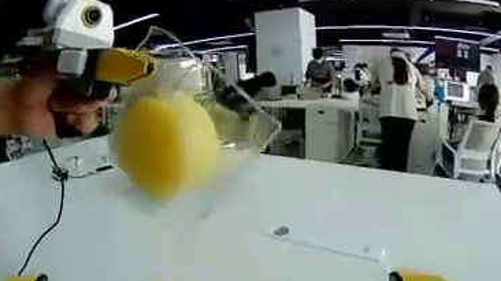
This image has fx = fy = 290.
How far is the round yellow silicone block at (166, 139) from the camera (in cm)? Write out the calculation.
Real span ≈ 6.6 cm
Edges: (163, 96), (172, 195)
Apparent span = √((172 - 163)² + (195 - 96)²) = 99 px
Distance from the camera = focal length × real span / apparent span = 290 × 6.6 / 99 = 19.3 cm
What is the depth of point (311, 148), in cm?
327.2
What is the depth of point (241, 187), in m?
0.950
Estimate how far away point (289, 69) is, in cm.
549.9
